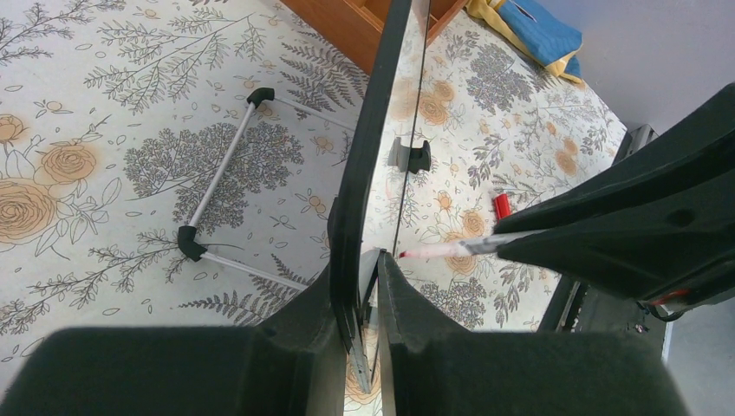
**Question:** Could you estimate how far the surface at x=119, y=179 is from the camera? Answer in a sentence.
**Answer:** The estimated depth of the surface at x=119, y=179 from the camera is 0.243m.

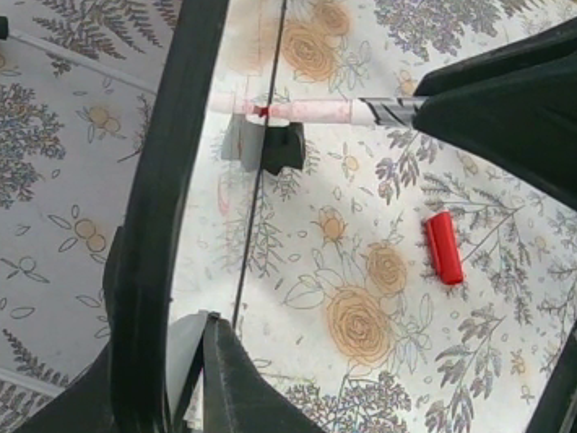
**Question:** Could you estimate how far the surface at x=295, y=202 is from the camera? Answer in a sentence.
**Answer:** The estimated depth of the surface at x=295, y=202 from the camera is 0.367m.

